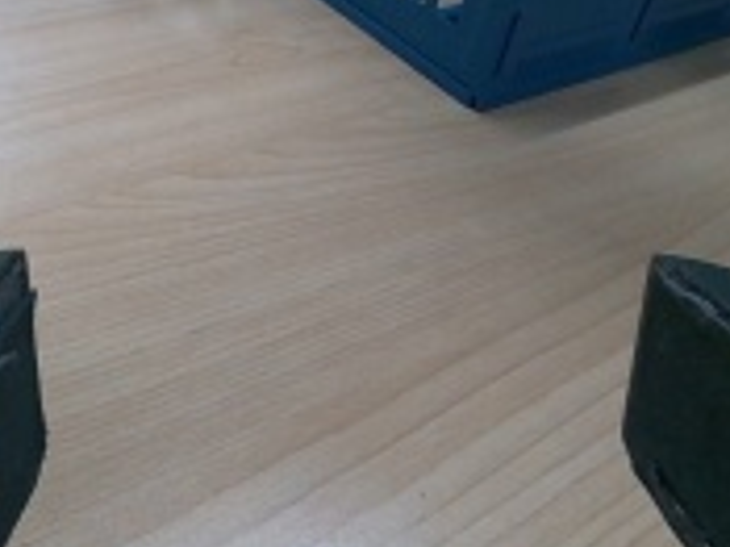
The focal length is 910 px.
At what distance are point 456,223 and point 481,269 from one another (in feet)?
0.073

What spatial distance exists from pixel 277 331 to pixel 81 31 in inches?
6.46

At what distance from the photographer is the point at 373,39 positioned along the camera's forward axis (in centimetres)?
37.6

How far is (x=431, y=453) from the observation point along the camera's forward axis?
0.222m

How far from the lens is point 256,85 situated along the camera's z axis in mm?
331

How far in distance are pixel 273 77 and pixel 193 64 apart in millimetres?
29

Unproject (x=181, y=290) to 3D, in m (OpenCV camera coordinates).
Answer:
(-0.051, 0.005, 0.245)

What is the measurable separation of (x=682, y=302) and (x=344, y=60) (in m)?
0.277

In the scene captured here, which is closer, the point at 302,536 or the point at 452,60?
the point at 302,536

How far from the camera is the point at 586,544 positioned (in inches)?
8.34

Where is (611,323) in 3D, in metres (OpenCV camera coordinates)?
(0.071, 0.015, 0.273)

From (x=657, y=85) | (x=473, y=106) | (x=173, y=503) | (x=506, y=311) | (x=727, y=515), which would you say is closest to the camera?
(x=727, y=515)

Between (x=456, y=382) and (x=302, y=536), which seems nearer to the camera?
(x=302, y=536)

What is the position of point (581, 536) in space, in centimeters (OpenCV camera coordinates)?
(5.0, 6.1, 21.3)

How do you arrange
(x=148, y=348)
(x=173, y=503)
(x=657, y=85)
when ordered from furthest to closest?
(x=657, y=85)
(x=148, y=348)
(x=173, y=503)

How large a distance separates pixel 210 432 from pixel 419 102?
0.177 metres

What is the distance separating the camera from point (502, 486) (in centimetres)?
21.9

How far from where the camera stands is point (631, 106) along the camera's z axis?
37.7 centimetres

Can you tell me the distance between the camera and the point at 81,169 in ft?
0.900

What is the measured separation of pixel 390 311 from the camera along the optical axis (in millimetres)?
256

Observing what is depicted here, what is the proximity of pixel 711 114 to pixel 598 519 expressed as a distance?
224 mm

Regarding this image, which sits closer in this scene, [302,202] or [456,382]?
[456,382]

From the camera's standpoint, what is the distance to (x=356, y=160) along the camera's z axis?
0.309 meters
